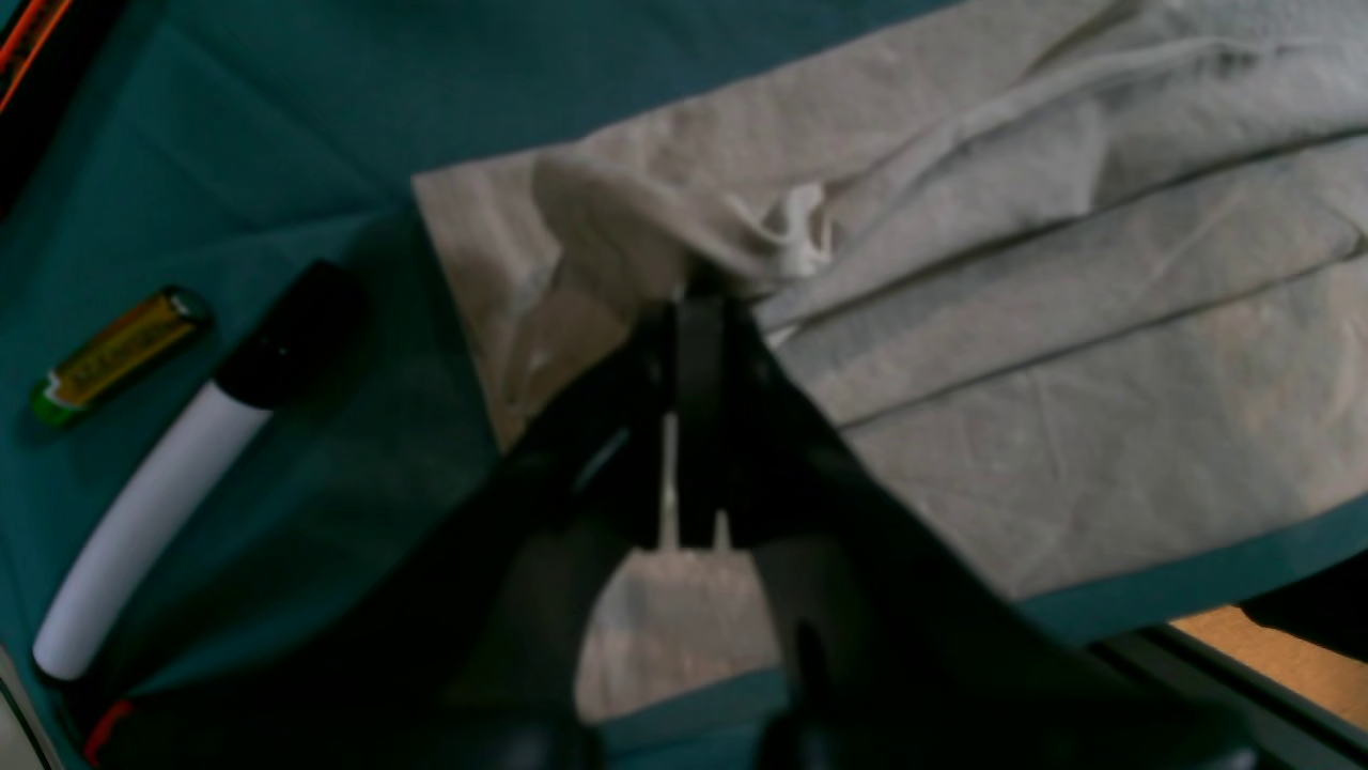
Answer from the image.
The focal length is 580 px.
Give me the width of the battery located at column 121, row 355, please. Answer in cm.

Around 1.4cm, I'd say.

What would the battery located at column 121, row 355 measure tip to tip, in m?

I'd say 0.051m.

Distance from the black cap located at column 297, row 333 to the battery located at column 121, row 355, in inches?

My estimate is 1.7in.

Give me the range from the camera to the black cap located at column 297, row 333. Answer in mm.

Around 152mm.

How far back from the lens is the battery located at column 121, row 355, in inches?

Around 5.8in.

